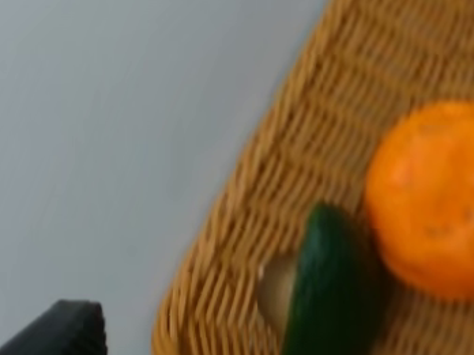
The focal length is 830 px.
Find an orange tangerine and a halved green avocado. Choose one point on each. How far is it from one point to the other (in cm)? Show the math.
Orange tangerine: pixel (465, 197), depth ≈ 28.4 cm
Halved green avocado: pixel (326, 298), depth ≈ 27.9 cm
Difference in the image plane ≈ 5.8 cm
Depth difference = 28.4 - 27.9 = 0.5 cm
Distance = √(difference in the image plane² + depth difference²) = √(5.8² + 0.5²) = 5.8 cm
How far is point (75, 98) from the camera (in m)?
0.295
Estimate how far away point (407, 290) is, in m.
0.335
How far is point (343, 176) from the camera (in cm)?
35.9
